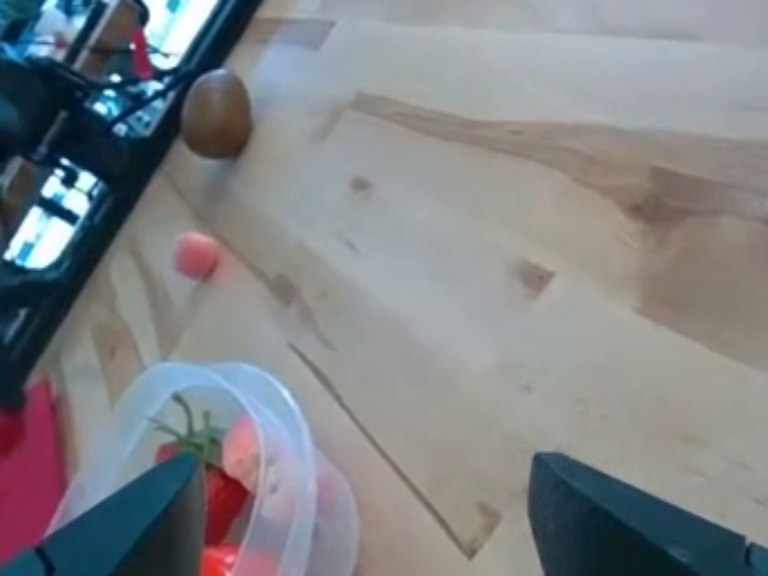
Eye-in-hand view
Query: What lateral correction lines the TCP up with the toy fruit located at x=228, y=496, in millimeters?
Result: 46 millimeters left
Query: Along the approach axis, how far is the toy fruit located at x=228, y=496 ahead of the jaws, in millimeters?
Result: Approximately 152 millimeters
